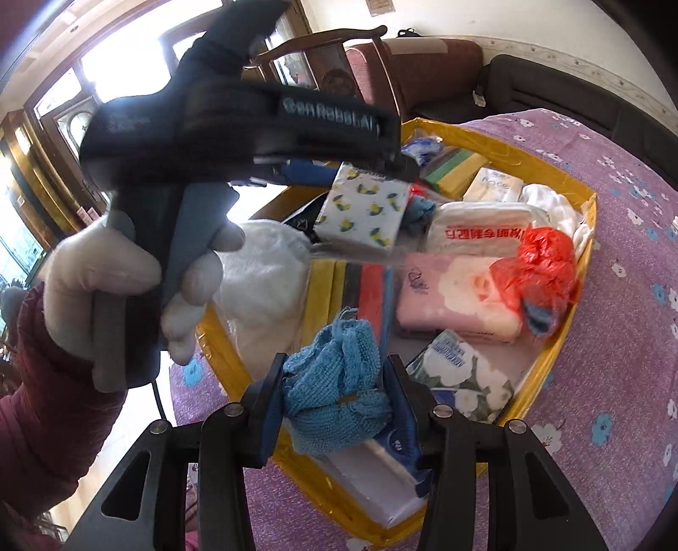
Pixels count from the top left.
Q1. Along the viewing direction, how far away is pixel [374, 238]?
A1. 0.163 m

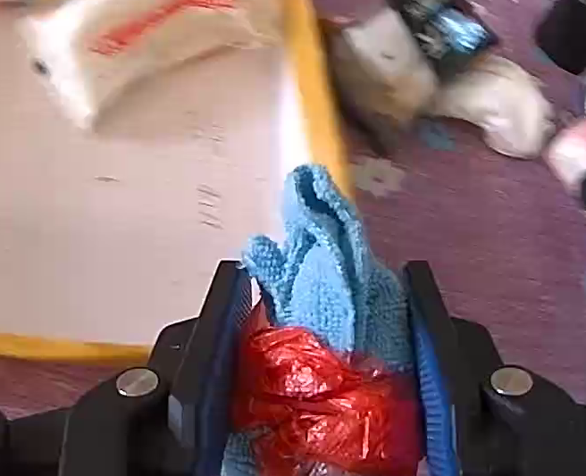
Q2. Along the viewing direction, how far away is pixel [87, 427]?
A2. 0.070 m

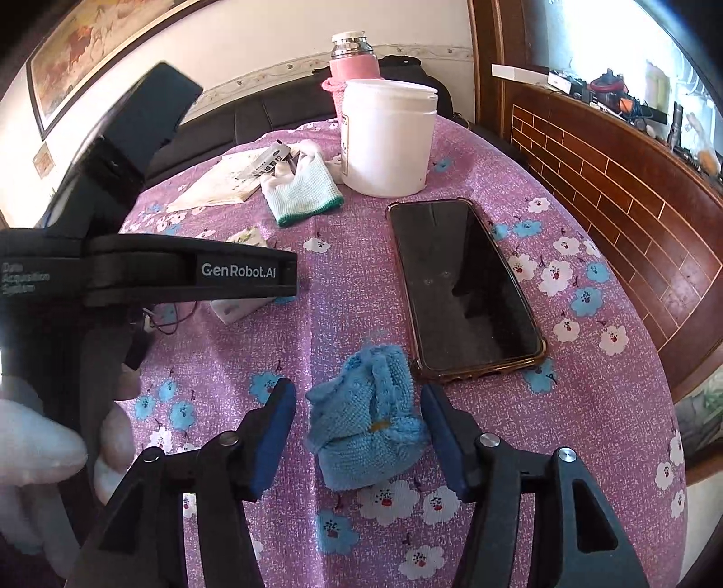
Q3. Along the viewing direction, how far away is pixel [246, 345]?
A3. 0.167 m

